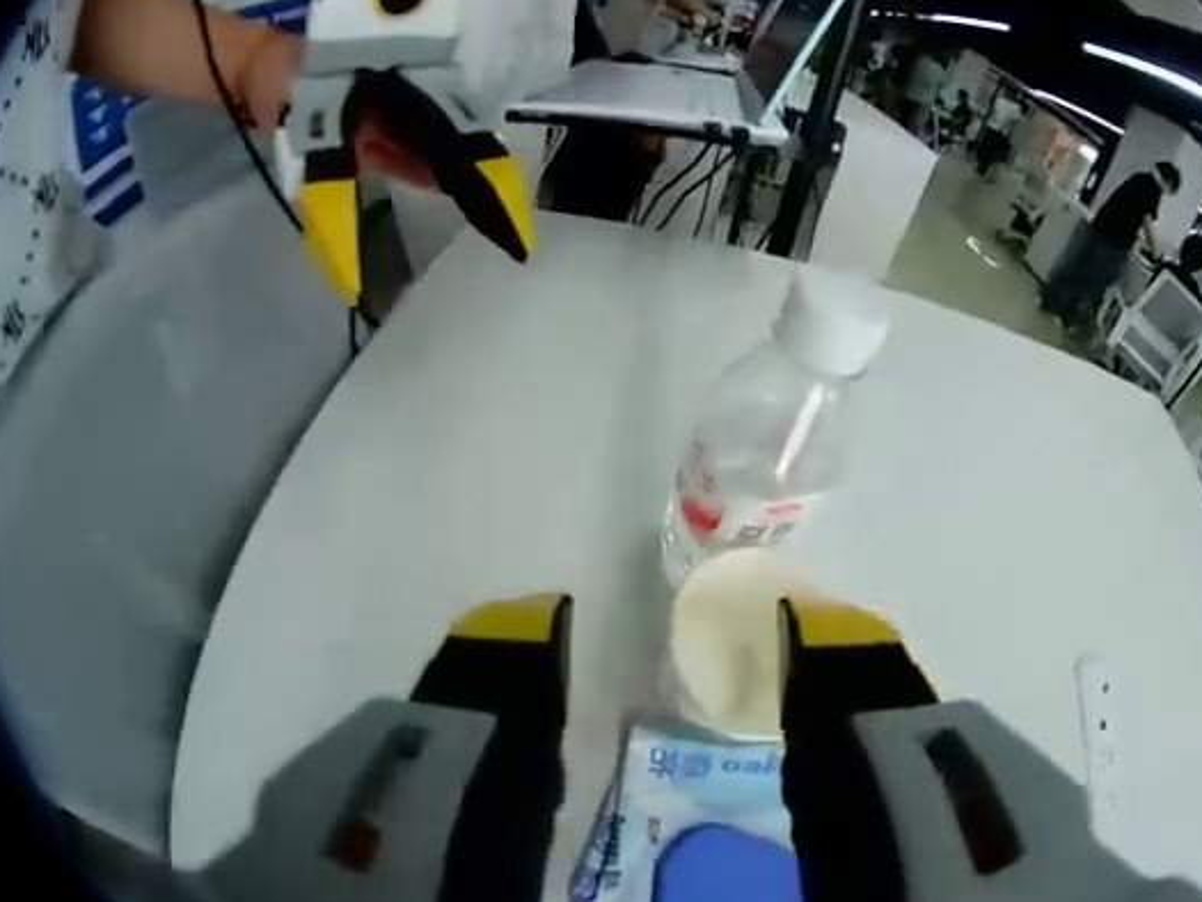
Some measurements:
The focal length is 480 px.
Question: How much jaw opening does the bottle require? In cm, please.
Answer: Roughly 5.2 cm

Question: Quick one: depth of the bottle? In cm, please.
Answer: Roughly 15.4 cm

